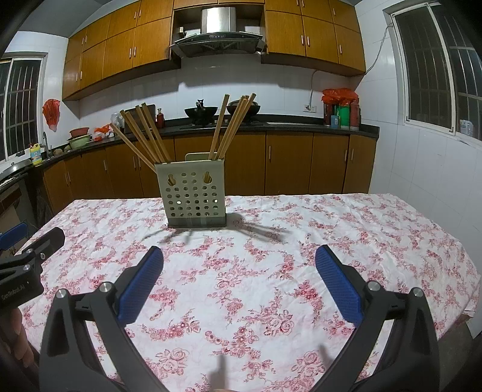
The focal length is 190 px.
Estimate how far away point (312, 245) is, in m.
0.32
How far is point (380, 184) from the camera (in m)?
1.47
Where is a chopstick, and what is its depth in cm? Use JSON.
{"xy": [161, 157], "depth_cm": 31.8}
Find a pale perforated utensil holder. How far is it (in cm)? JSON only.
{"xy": [193, 203], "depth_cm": 36.5}
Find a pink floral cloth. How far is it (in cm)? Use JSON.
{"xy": [240, 308], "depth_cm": 21.0}
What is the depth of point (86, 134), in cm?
170.3
